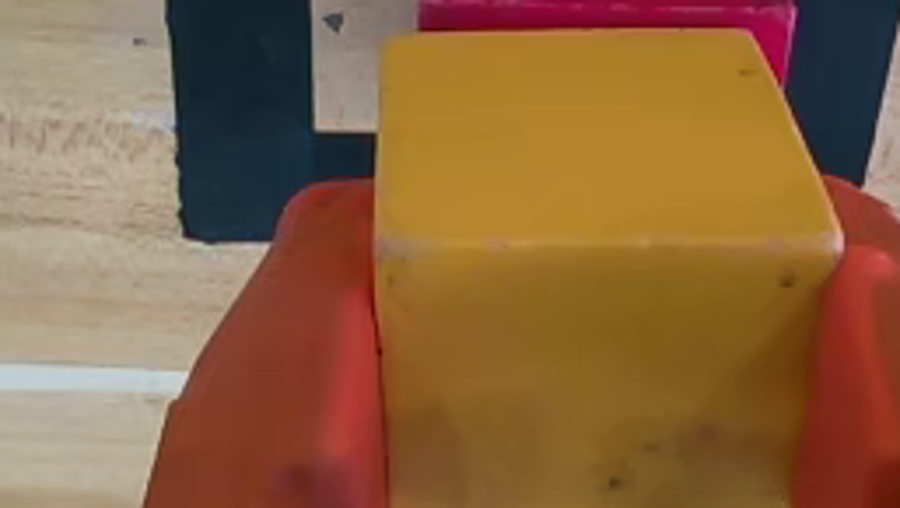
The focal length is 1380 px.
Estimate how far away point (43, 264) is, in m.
0.213
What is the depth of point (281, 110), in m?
0.198
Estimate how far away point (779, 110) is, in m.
0.130
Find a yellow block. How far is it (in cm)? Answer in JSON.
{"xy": [607, 225], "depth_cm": 11.7}
